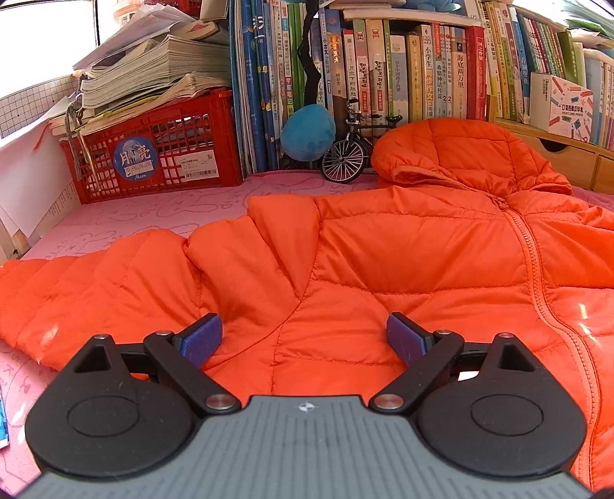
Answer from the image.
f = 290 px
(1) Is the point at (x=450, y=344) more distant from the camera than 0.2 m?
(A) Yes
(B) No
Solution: B
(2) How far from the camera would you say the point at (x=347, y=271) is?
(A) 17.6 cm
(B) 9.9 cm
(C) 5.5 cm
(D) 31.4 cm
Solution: A
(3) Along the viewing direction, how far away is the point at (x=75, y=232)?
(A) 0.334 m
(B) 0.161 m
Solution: A
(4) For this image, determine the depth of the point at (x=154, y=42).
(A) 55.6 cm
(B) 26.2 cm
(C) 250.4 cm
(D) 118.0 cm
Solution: B
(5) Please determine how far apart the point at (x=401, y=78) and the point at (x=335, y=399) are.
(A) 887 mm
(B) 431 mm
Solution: B
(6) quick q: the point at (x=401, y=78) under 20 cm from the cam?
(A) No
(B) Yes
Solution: A
